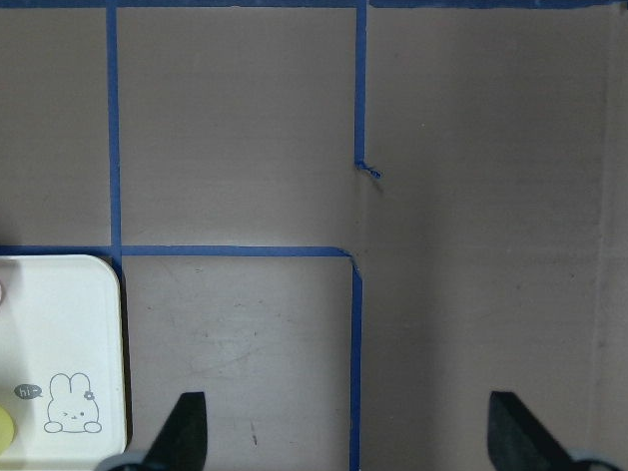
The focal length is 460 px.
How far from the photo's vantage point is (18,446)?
1.570ft

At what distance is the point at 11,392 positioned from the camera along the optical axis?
1.558 feet

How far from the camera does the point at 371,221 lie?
459mm

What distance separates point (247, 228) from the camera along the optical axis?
461mm

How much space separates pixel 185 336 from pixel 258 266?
4.06 inches

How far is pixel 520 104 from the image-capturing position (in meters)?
0.448

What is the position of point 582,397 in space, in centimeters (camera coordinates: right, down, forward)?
(27.3, 16.5, 46.9)

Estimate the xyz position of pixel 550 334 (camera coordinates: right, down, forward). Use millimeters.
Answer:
(238, 100, 464)

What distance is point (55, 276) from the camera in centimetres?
46.4

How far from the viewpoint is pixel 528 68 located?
44.6cm

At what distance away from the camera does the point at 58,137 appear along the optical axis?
0.457 meters

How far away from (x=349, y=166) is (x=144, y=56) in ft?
0.743

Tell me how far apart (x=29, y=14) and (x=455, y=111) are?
42.5cm

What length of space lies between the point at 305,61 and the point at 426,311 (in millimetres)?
274

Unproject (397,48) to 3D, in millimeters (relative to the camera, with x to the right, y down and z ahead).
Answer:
(81, -181, 446)

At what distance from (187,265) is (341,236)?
15.8 cm

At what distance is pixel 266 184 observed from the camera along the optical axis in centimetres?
45.8

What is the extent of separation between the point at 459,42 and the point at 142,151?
326 mm
